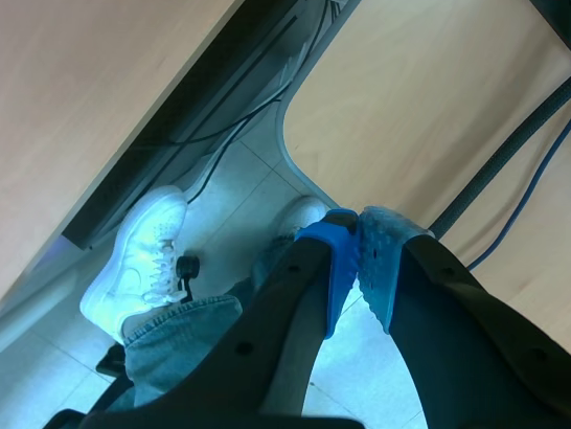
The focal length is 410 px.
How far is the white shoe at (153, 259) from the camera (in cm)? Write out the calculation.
Real span ≈ 24.8 cm
Opposite edges: (113, 336), (185, 200)
Span in pixels = √((185 − 113)² + (336 − 200)²) = 154 px
Depth = focal length × real span / span in pixels = 410 × 24.8 / 154 = 66.0 cm
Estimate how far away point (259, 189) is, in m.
1.19
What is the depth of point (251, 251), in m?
1.24
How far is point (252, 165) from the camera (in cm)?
116.5
